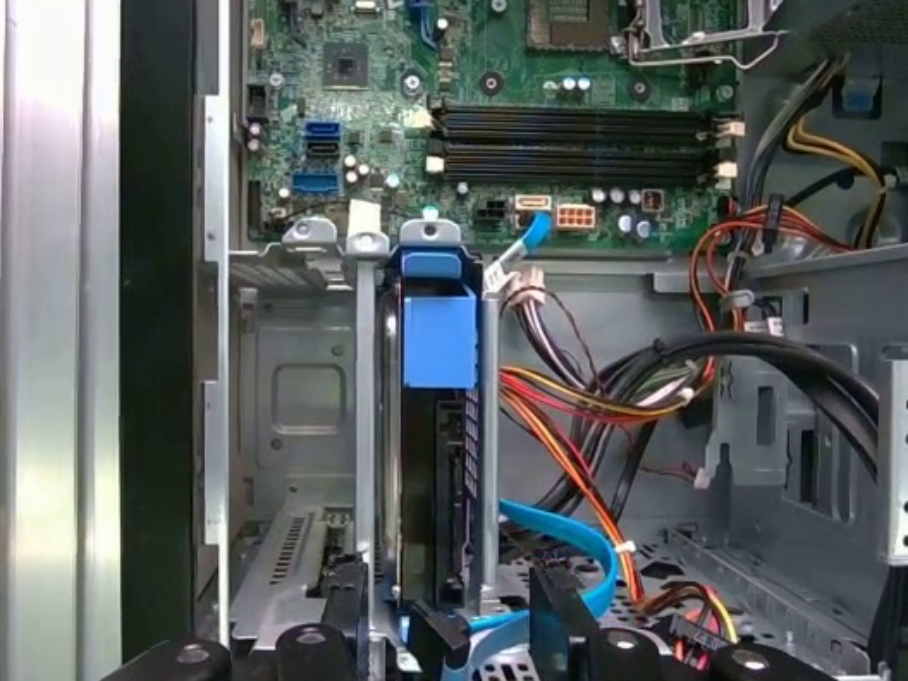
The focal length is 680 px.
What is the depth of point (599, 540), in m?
0.215
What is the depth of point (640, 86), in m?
0.338
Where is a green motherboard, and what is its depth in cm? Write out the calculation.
Location: (456, 28)
Opposite edges: (248, 85), (735, 85)
Apparent size = 735 - 248 = 487 px
True size ≈ 24.1 cm
Distance = focal length × true size / apparent size = 680 × 24.1 / 487 = 33.7 cm
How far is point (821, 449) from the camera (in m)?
0.343
